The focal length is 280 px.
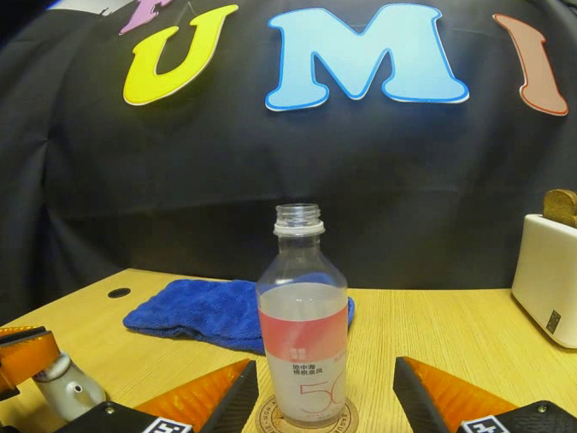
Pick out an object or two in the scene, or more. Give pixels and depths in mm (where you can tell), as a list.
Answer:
- blue towel (203, 314): 342 mm
- water bottle (302, 331)
- teapot (71, 385)
- toaster (575, 280)

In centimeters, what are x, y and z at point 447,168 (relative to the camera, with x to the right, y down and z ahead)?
(25.6, -9.8, 39.1)

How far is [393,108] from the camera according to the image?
40.1 cm

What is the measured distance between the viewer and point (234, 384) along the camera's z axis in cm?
10.7

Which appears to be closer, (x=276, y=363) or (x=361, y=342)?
(x=276, y=363)

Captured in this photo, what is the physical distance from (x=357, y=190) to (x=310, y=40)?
343 mm

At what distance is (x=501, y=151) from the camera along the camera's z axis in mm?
354

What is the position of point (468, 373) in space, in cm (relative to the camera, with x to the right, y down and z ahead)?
(18.5, 18.3, 19.6)

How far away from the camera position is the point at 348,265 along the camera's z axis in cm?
47.6

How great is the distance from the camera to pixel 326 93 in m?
0.430

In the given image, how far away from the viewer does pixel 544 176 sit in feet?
1.081

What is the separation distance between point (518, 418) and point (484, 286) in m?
0.459

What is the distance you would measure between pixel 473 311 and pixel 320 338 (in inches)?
13.01

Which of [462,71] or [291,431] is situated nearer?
[291,431]

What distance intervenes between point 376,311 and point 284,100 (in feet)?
1.420

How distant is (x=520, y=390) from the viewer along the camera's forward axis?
0.458 feet

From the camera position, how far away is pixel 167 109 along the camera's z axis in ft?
1.738

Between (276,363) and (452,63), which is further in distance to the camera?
(452,63)
